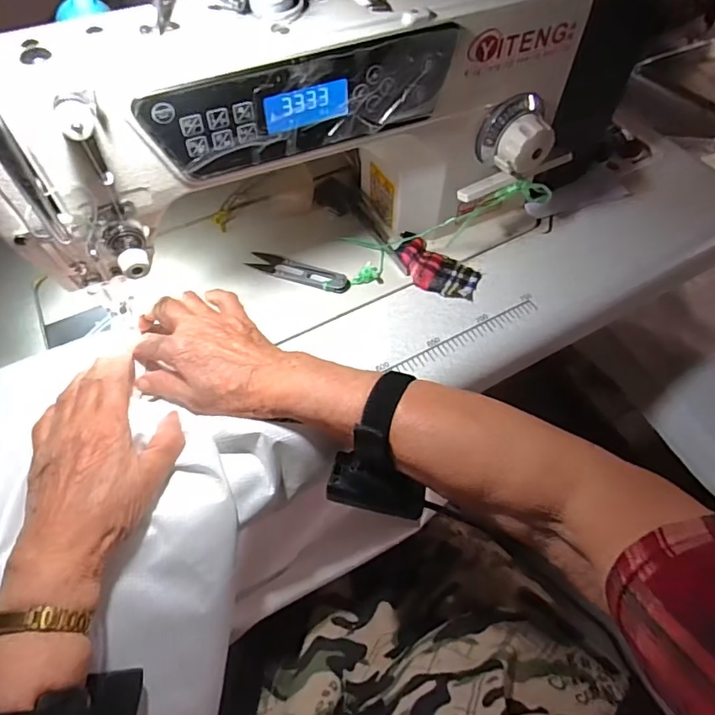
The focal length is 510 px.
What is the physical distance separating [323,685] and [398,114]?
0.444m

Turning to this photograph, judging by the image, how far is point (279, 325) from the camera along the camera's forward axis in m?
0.429

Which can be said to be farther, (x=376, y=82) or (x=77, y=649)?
(x=376, y=82)

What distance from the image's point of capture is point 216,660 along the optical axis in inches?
14.28

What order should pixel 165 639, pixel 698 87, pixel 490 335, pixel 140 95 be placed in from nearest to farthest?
pixel 140 95
pixel 165 639
pixel 490 335
pixel 698 87

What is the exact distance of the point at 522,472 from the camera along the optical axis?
28.9cm

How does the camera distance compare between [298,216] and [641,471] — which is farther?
[298,216]

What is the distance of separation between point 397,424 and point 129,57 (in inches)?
10.26

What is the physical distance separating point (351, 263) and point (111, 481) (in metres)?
0.264

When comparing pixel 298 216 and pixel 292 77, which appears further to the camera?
pixel 298 216

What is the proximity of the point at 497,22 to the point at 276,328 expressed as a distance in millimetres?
277

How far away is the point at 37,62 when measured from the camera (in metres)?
0.259

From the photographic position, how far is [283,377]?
352mm

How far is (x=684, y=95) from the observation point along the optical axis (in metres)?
1.145

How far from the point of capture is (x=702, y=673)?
8.00 inches

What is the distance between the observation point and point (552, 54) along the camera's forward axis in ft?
1.211

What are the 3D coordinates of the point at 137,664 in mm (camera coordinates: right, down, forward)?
(-141, 196, 340)

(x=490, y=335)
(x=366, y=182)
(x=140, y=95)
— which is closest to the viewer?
(x=140, y=95)

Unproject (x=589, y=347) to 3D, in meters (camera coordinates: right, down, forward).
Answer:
(0.299, -0.014, 0.651)

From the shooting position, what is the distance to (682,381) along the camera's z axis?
58.0cm

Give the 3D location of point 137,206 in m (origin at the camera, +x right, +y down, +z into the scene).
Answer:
(-0.139, -0.096, 0.316)

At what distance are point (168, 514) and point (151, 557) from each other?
2.8 cm

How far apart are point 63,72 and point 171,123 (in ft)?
0.185
